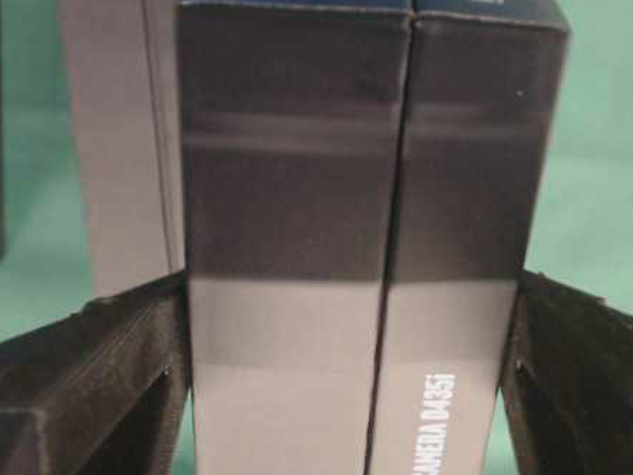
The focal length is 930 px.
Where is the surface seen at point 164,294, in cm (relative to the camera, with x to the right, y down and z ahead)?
(-2.2, 0.8, 13.6)

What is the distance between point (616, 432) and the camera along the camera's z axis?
0.315ft

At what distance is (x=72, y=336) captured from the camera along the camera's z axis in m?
0.116

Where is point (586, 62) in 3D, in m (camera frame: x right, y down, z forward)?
(0.121, -0.079, 0.418)

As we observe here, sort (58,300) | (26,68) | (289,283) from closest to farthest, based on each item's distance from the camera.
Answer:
(289,283) < (26,68) < (58,300)

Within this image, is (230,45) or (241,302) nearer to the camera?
(230,45)

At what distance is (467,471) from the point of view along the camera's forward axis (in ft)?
0.498

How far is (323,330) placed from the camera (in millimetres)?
136

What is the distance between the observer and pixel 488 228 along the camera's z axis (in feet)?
0.414

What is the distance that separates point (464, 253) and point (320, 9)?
0.135 ft

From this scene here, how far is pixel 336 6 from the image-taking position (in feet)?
0.349

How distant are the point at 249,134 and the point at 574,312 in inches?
1.91

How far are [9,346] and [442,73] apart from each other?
61 mm

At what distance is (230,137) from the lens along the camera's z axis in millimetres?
116

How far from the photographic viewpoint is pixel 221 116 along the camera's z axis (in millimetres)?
114

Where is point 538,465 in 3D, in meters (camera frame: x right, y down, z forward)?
(0.031, 0.031, 0.126)

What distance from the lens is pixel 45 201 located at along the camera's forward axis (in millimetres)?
458

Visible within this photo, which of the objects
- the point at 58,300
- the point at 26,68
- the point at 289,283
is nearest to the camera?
the point at 289,283

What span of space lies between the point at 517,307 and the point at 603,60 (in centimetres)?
31.2

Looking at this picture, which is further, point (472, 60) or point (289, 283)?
point (289, 283)

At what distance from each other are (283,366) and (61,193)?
33.9 centimetres

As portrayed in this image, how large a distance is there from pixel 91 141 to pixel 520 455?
0.835 feet

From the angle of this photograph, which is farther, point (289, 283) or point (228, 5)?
point (289, 283)
